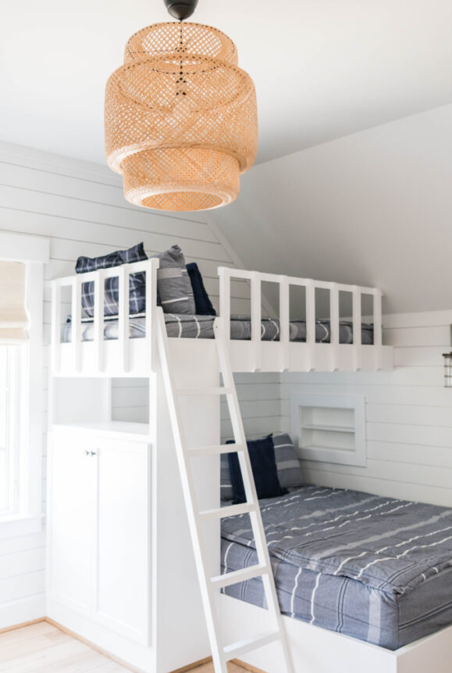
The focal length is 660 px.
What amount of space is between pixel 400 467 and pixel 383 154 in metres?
1.87

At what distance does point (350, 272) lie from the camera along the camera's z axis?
4.08m

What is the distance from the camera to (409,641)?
2.43 m

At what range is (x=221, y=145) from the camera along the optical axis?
1.91m

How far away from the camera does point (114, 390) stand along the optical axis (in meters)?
3.85

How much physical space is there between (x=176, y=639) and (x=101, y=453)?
2.93ft

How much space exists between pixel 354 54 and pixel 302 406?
2602 mm

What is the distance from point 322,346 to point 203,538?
1.24m

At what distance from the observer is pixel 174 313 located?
292 cm

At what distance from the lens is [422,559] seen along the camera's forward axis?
2696mm

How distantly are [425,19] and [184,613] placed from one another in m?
2.55

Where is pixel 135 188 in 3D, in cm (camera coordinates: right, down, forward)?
(-27, -44, 199)

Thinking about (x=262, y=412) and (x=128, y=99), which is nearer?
(x=128, y=99)

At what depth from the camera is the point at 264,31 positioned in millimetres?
2351

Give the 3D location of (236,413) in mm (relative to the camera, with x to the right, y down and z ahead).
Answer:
(46, 352, 3002)

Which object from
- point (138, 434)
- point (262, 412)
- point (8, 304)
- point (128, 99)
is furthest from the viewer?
point (262, 412)

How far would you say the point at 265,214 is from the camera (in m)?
4.09

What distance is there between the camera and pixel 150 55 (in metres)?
1.89

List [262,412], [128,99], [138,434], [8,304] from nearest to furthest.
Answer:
[128,99] < [138,434] < [8,304] < [262,412]

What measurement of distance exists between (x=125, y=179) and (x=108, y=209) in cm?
190

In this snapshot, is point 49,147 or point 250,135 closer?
point 250,135

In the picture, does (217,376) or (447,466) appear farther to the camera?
(447,466)

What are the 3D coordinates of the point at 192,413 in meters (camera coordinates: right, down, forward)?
(-0.15, 0.35, 2.98)
